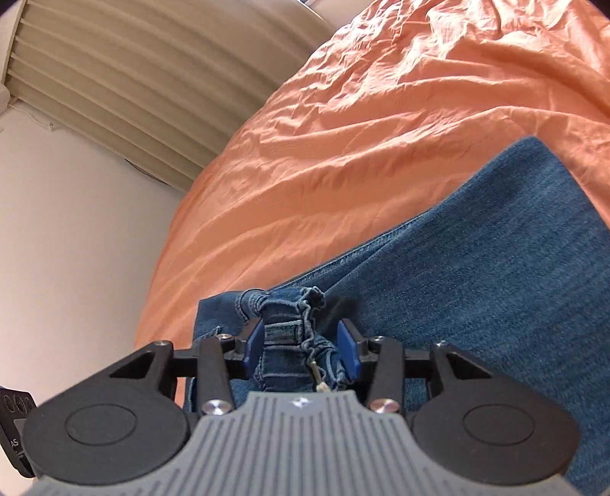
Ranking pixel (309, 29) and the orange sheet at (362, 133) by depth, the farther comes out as pixel (309, 29).
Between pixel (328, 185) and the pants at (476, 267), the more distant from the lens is pixel (328, 185).
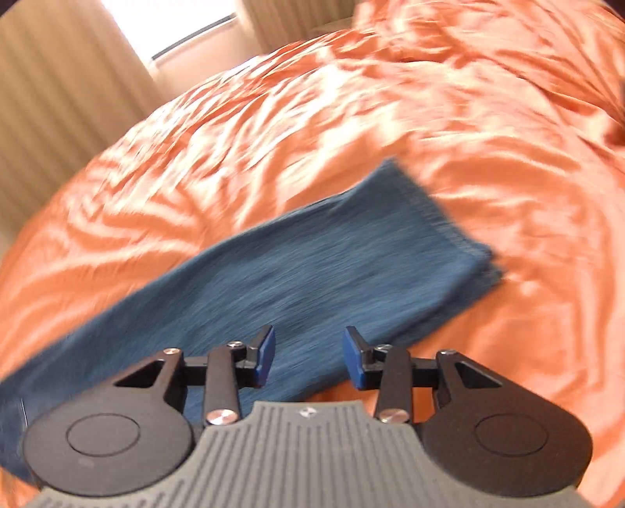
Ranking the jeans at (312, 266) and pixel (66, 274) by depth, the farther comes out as pixel (66, 274).
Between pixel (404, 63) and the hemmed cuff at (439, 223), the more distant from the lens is pixel (404, 63).
